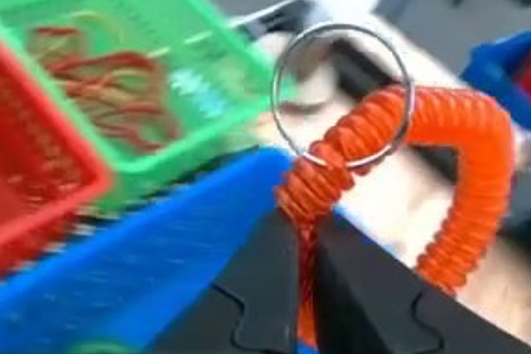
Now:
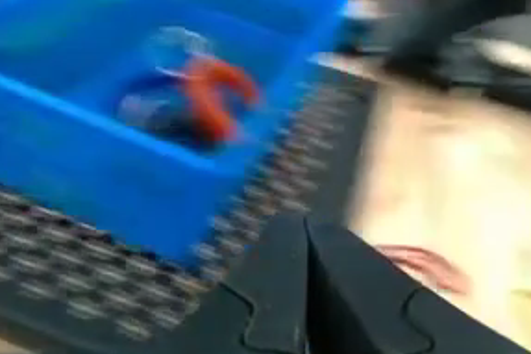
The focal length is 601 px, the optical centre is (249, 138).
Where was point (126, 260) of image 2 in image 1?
out of view
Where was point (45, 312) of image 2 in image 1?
out of view
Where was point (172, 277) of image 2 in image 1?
out of view
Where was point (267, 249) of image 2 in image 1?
on the gripper
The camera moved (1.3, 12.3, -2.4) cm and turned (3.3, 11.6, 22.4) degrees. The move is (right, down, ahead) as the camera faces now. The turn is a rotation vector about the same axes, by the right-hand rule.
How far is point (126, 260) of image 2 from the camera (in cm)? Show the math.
Same point in image 1: out of view, so can't triangulate
Depth by eye ≈ 19.9 cm
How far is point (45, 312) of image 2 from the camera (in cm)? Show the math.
Same point in image 1: out of view, so can't triangulate
Depth by eye ≈ 17.8 cm
